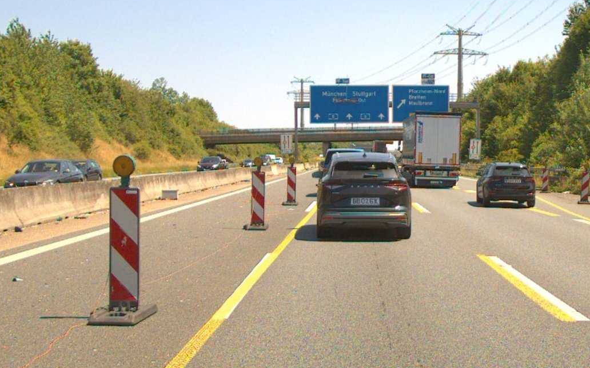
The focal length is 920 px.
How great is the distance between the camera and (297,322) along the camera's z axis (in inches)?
347

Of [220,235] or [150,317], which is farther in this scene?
[220,235]

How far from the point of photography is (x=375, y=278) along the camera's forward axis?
1175 cm

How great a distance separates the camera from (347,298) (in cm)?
1009

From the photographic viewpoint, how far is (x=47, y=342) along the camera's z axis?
796 cm

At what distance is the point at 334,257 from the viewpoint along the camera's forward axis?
14503 mm

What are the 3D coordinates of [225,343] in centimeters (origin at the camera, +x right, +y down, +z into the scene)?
(-56, 124, 769)

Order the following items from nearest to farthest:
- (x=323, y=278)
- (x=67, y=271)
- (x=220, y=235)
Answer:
(x=323, y=278) → (x=67, y=271) → (x=220, y=235)

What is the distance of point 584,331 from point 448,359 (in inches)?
71.5

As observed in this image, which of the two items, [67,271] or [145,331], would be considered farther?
[67,271]

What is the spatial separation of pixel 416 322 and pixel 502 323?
81 centimetres

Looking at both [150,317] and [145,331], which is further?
[150,317]

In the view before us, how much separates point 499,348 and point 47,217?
51.6ft

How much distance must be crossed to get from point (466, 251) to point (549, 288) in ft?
14.3

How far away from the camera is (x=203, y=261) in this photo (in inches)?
539

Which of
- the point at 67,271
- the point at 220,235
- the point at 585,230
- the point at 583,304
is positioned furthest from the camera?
the point at 585,230

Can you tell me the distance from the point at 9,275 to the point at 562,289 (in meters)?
6.91

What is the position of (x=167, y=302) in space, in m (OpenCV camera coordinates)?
(-1.31, 1.18, 9.90)

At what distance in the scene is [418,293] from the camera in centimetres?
1042

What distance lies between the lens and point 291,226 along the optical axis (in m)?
20.9

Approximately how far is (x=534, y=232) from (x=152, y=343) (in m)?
13.2

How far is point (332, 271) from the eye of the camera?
40.5ft

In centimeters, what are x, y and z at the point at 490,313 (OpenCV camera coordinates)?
(195, 123, 909)
